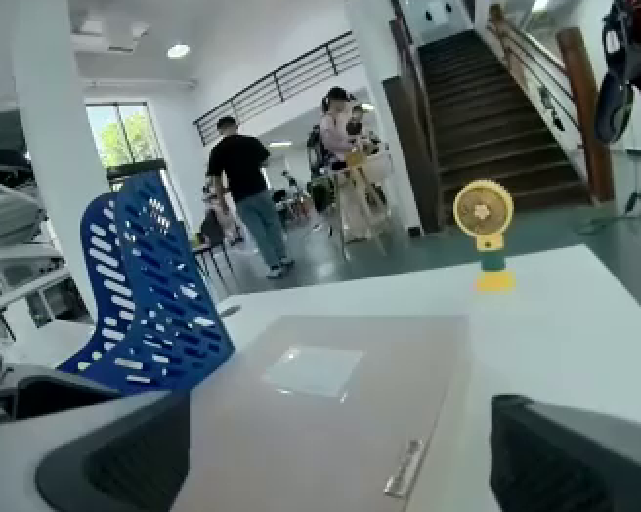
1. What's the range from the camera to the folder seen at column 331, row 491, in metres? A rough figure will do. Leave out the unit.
0.14
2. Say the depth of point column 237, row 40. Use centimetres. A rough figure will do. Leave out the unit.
633
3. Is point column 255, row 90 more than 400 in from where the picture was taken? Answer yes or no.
No
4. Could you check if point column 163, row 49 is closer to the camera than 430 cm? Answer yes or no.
No
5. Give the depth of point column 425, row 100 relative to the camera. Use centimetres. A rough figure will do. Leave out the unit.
361
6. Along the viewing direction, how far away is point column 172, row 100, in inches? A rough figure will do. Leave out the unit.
274
